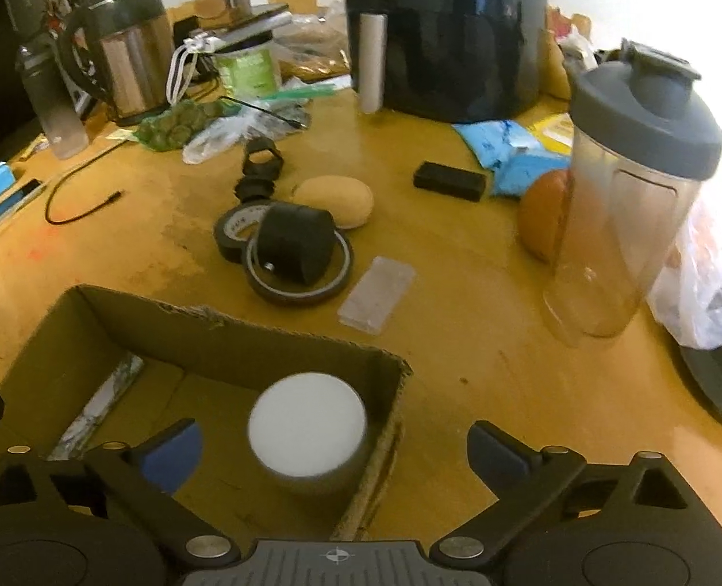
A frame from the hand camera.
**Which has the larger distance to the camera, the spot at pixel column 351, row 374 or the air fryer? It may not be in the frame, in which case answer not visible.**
The air fryer is the farther one.

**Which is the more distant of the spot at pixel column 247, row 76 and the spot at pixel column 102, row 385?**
I'd go with the spot at pixel column 247, row 76.

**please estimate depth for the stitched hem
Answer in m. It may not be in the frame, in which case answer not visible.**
not visible

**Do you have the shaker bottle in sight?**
yes

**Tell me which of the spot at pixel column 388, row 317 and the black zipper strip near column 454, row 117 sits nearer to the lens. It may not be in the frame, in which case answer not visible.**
not visible

